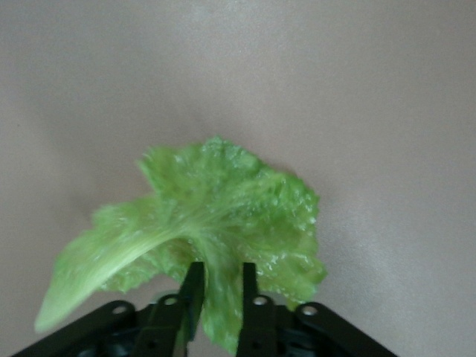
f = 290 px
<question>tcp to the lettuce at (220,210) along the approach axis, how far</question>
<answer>0.8 cm</answer>
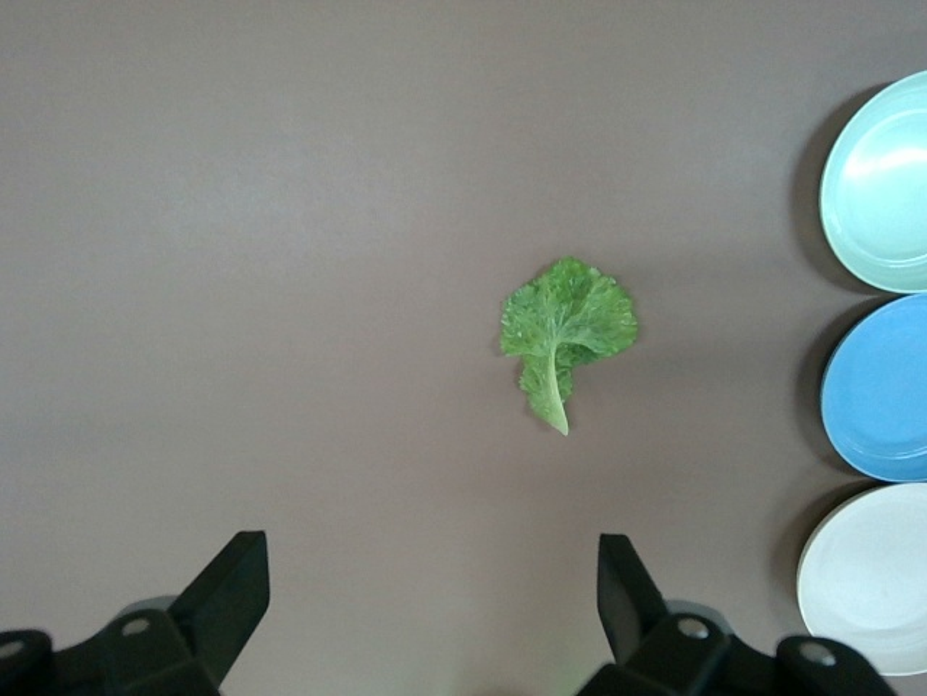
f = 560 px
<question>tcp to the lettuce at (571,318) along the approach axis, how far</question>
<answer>38.9 cm</answer>
